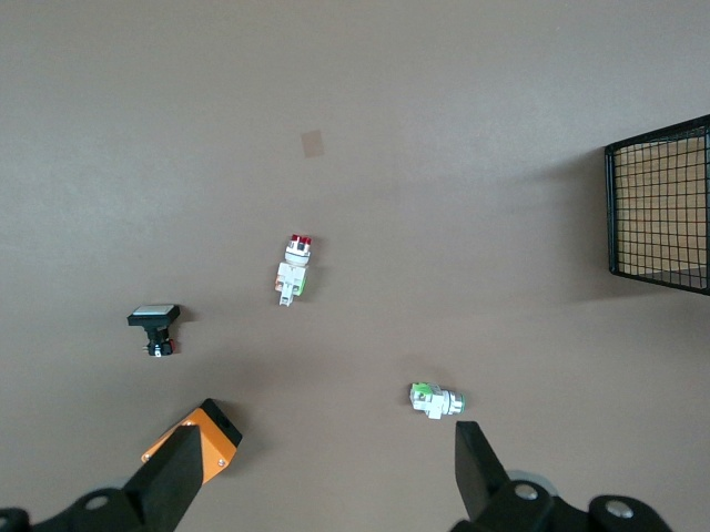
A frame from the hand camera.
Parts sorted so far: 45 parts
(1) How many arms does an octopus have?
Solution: An octopus has eight arms.
(2) In this picture, how far from the camera is the point @ <296, 253>? Answer in a sentence.
Solution: Judging by eye, the point @ <296, 253> is 494 millimeters from the camera.
(3) How far is the point @ <296, 253> to the point at <376, 275>? Answer in a sentence.
Solution: A straight line from the point @ <296, 253> to the point at <376, 275> would be 104 millimeters long.
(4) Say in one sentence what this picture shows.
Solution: It shows a few small switch-like parts lying on a plain grey-beige surface, with a black mesh basket on the right and black gripper parts at the bottom.
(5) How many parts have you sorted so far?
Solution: 45 parts
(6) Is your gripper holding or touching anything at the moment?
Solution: I don't appear to be holding any of the small parts.
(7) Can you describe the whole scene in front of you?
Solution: I'm looking at a plain grey-beige surface with a few small parts scattered on it: two whitish ones, one with a red end and one with green on it, and a black one with a flat grey top. A black wire-mesh basket stands at the right edge. Black gripper parts, one with an orange piece, reach in from the bottom.
